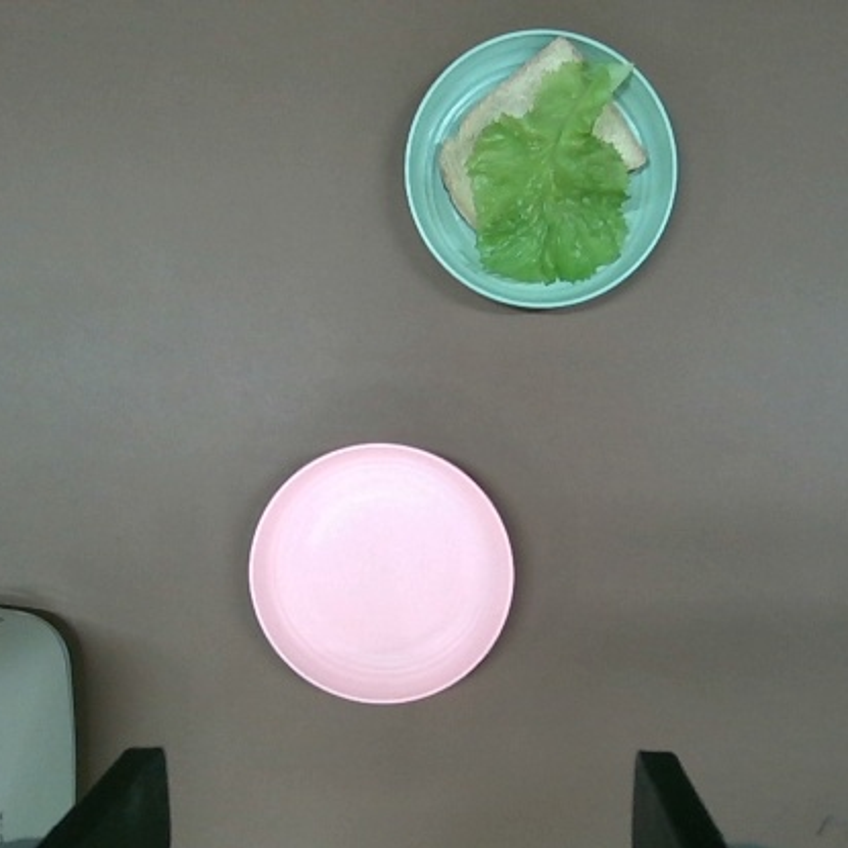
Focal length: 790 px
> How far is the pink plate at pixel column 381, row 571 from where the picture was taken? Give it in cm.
Approx. 61.7 centimetres.
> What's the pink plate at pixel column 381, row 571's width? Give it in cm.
Approx. 19.9 centimetres.
